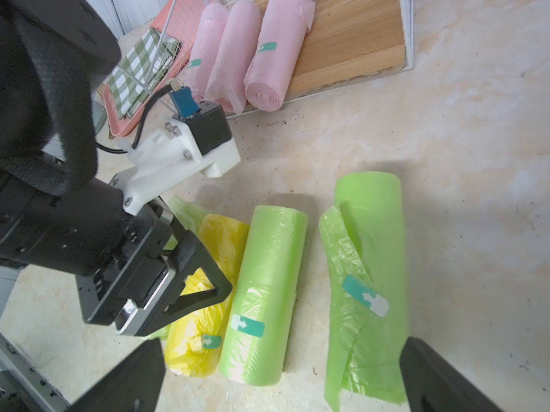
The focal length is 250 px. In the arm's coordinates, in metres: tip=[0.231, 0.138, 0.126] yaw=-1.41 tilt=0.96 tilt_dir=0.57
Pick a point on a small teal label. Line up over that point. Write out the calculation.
Small teal label: pixel (250, 327)
Spot straight below the gripper: (342, 333)
Error right in the image ≈ -0.071 m
Error up in the image ≈ 0.001 m
Image right, in the arm's axes = (cos(yaw), sin(yaw)) = (cos(-1.41), sin(-1.41)) = (0.160, -0.987)
Image up, in the arm's axes = (-sin(yaw), cos(yaw)) = (0.987, 0.160)
Move = error right × image right + error up × image up = -0.071 × (0.160, -0.987) + 0.001 × (0.987, 0.160) = (-0.010, 0.070) m
New position = tip + move = (0.231, 0.138) + (-0.010, 0.070) = (0.221, 0.208) m
Distance to move = √((-0.010)² + 0.070²) = 0.071 m
Lined up to begin with (within 0.02 m)? 0.071 ≥ 0.02, so no
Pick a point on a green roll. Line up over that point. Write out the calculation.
Green roll: pixel (263, 306)
Spot straight below the gripper: (342, 333)
Error right in the image ≈ -0.062 m
Error up in the image ≈ 0.014 m
Image right, in the arm's axes = (cos(yaw), sin(yaw)) = (cos(-1.41), sin(-1.41)) = (0.160, -0.987)
Image up, in the arm's axes = (-sin(yaw), cos(yaw)) = (0.987, 0.160)
Move = error right × image right + error up × image up = -0.062 × (0.160, -0.987) + 0.014 × (0.987, 0.160) = (0.004, 0.063) m
New position = tip + move = (0.231, 0.138) + (0.004, 0.063) = (0.235, 0.201) m
Distance to move = √(0.004² + 0.063²) = 0.063 m
Lined up to begin with (within 0.02 m)? 0.063 ≥ 0.02, so no
